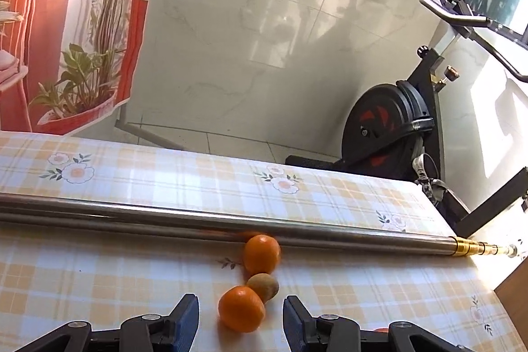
For my lab report, what is the width of the small orange at [241, 309], in centimeters? -> 3.8cm
I need the actual distance from the long metal pole at [35, 210] to the small orange at [241, 309], not the on-screen one. Answer in centimeters. -> 20.5cm
Need depth of the long metal pole at [35, 210] from the camera. Answer in centimeters. -> 26.6cm
please estimate depth for the small orange at [241, 309]
Answer in centimeters. -> 25.5cm
What's the distance from my viewpoint to the exercise bike at [393, 127], in centimeters? -> 111.5cm
